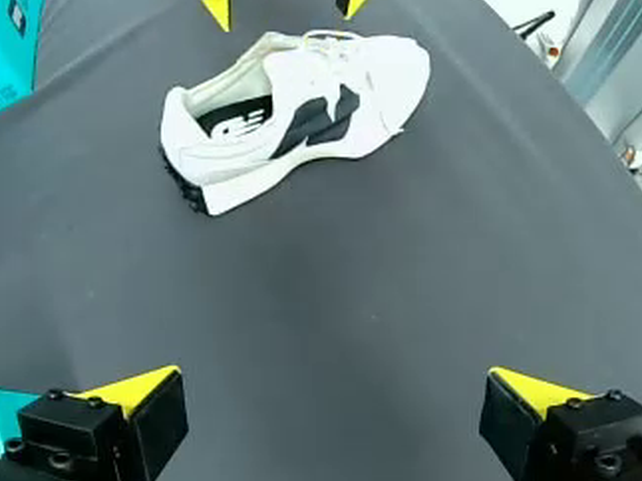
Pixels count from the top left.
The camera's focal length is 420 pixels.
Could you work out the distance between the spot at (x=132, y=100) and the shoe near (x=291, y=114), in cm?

about 23.4 cm

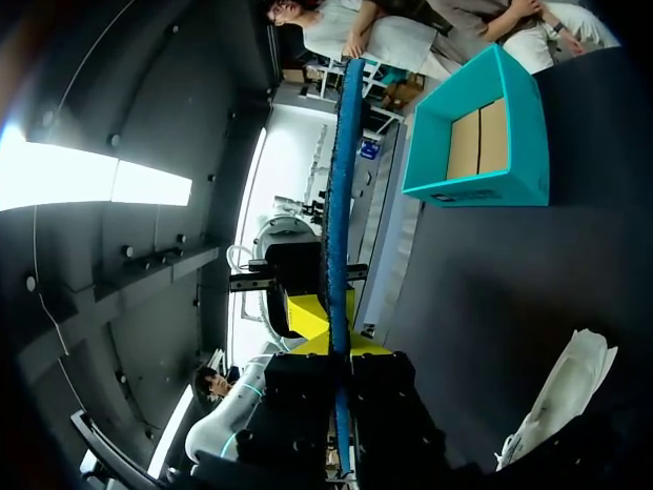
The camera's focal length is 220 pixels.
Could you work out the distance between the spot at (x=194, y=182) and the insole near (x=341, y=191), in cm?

about 445.2 cm

